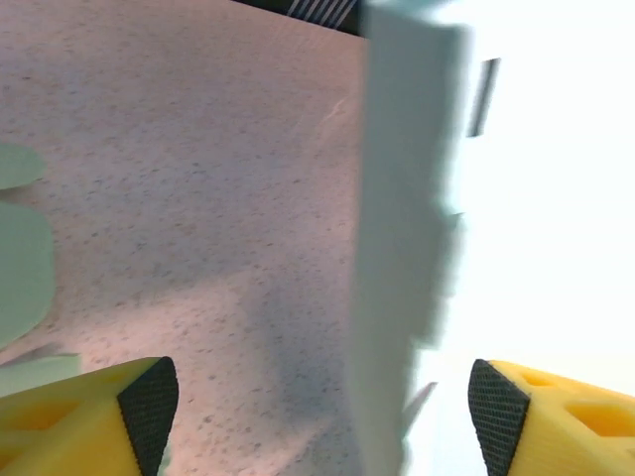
**Question:** In this wrist-cam shot, is the green sheet at [23, 166] right of the fingers? True or false?
**Answer:** false

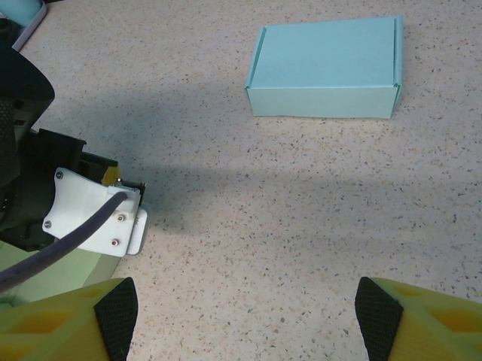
**Question:** In this wrist-cam shot, is the small light blue box at [324, 69] right of the fingers? True or false?
**Answer:** true

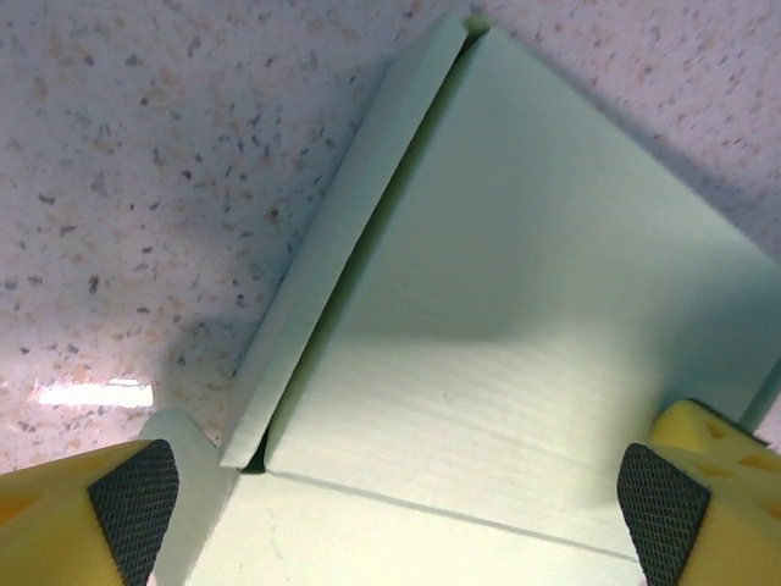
**Question:** In this wrist-cam shot, is the paper box at [508, 286] right of the fingers? True or false?
**Answer:** true

